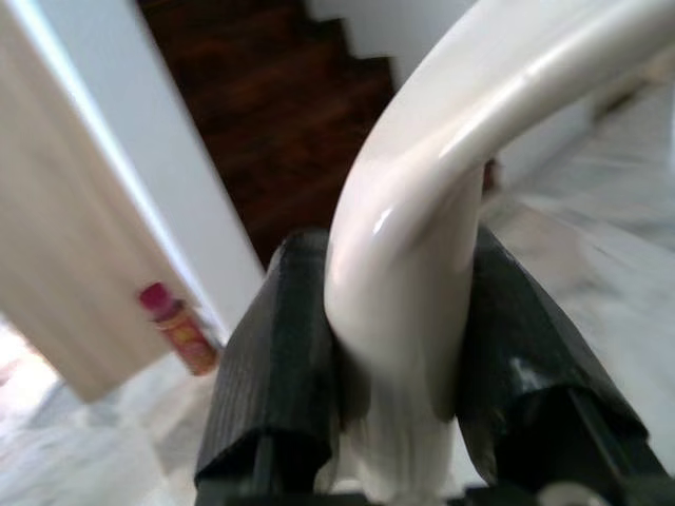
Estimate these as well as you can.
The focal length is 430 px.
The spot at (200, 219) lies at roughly 91.3 centimetres from the camera.
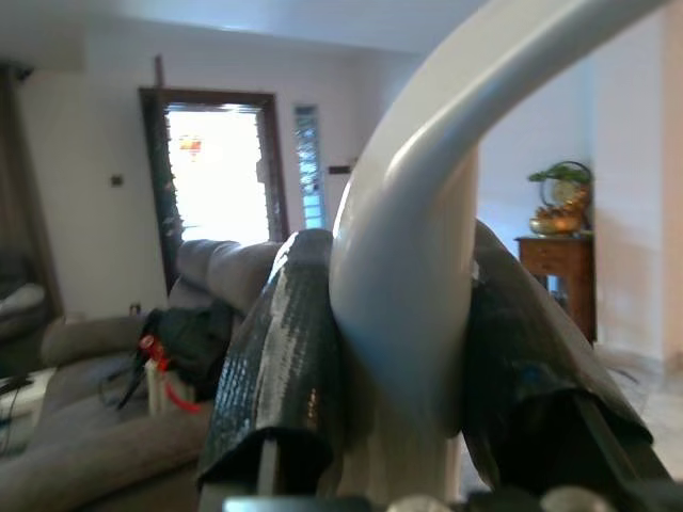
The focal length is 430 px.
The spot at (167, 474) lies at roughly 92.4 centimetres from the camera.
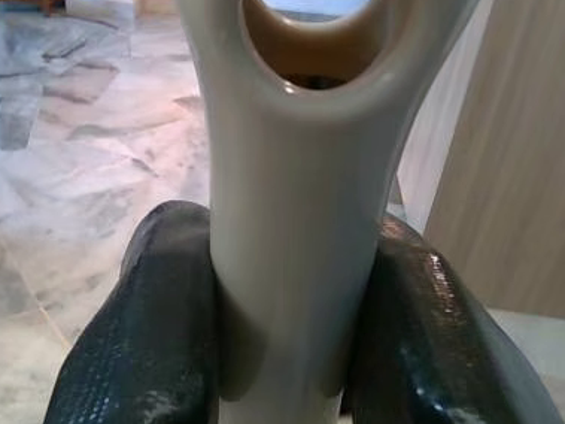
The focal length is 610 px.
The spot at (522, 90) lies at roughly 106.3 centimetres from the camera.
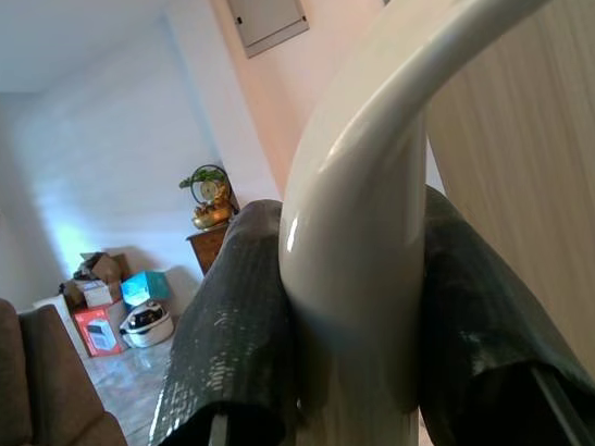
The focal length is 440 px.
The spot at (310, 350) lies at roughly 6.7 centimetres from the camera.
